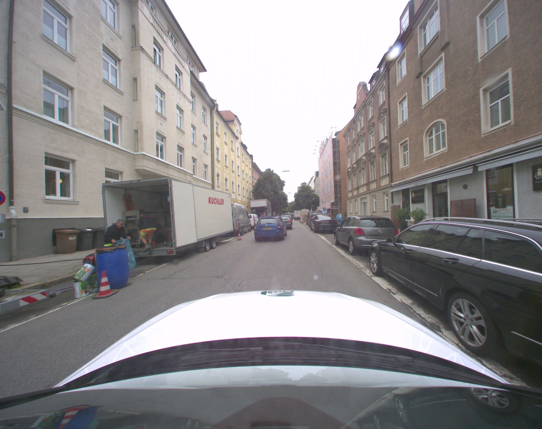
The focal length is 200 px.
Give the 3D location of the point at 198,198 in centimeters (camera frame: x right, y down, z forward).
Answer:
(-321, -62, 851)

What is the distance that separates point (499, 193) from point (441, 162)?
4.01 meters

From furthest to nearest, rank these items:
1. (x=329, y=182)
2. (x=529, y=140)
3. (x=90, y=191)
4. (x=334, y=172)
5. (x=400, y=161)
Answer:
(x=329, y=182) > (x=334, y=172) > (x=400, y=161) > (x=90, y=191) > (x=529, y=140)

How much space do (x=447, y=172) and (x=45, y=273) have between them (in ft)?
57.0

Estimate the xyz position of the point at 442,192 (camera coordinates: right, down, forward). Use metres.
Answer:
(12.14, -1.51, 14.69)

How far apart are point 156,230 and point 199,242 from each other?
2.33m

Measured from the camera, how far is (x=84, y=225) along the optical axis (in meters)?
10.4

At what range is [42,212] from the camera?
8.69 metres

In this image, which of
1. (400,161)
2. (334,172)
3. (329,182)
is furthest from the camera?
(329,182)

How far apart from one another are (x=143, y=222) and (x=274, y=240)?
21.4 ft

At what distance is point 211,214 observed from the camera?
9.60 m

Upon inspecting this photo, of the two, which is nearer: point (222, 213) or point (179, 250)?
point (179, 250)

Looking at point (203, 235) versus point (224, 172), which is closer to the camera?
point (203, 235)

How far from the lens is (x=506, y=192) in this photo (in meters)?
8.90

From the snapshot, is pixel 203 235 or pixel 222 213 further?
pixel 222 213

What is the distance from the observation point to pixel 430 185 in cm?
1314

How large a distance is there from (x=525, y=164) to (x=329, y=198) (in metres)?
32.8

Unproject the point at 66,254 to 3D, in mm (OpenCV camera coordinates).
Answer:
(-9239, 1812, 9005)

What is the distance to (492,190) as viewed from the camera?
9.12 metres

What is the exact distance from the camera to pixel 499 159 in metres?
8.24

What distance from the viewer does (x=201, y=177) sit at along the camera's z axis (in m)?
23.8

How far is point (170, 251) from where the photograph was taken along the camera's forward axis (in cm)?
663

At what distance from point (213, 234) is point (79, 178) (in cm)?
752
